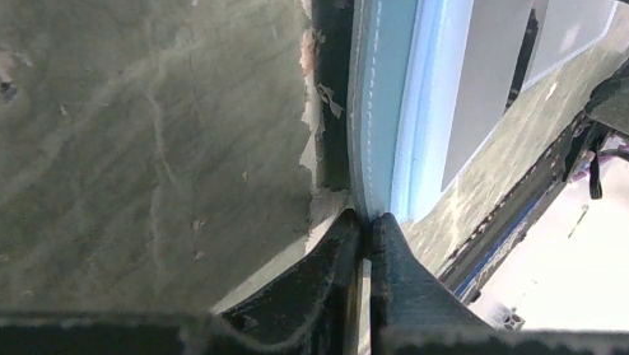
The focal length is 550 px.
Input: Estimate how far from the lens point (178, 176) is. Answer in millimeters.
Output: Point (178, 176) lies at roughly 100 mm from the camera.
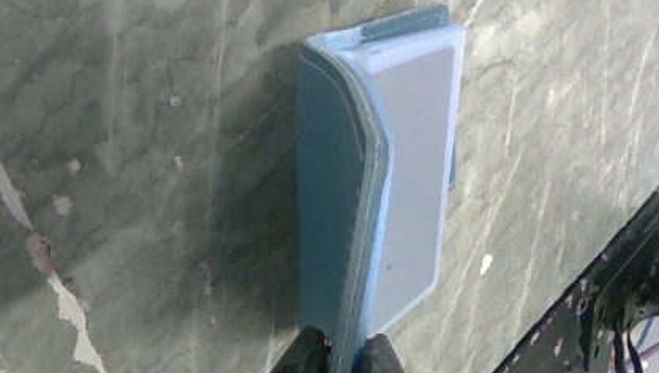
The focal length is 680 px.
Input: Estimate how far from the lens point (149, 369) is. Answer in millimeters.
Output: Point (149, 369) lies at roughly 184 mm from the camera.
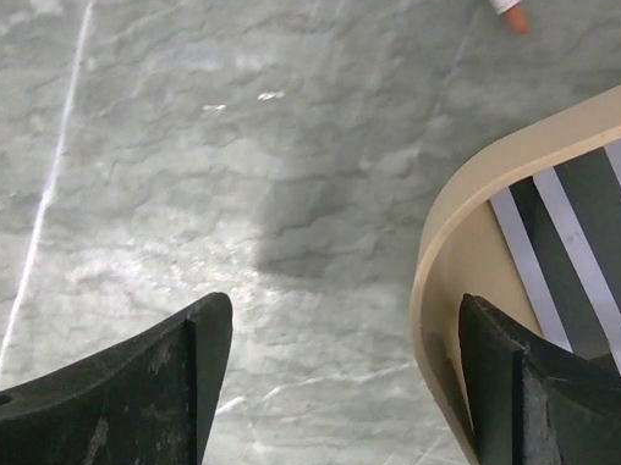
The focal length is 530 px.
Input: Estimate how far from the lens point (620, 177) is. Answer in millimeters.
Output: Point (620, 177) lies at roughly 134 mm from the camera.
